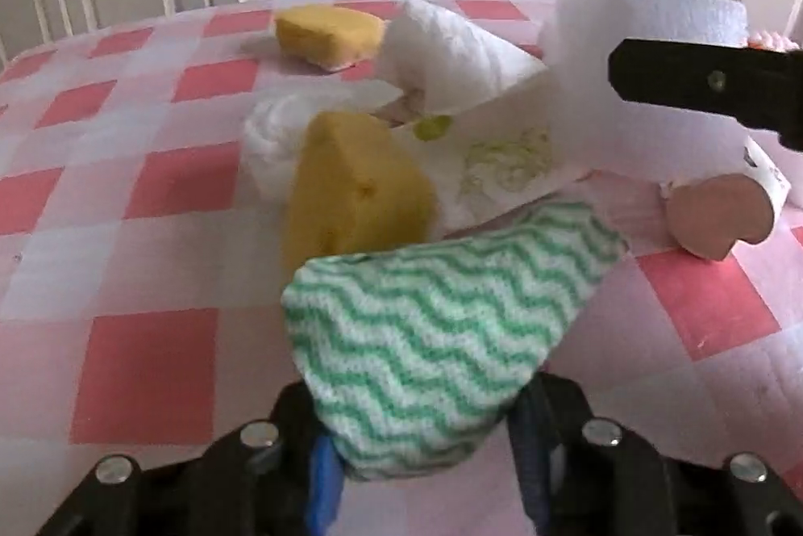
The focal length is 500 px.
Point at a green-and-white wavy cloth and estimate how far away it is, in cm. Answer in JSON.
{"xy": [413, 345], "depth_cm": 9.4}
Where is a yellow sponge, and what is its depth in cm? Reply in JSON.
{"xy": [359, 195], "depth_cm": 13.3}
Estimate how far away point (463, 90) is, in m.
0.218
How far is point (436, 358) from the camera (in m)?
0.094
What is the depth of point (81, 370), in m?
0.147
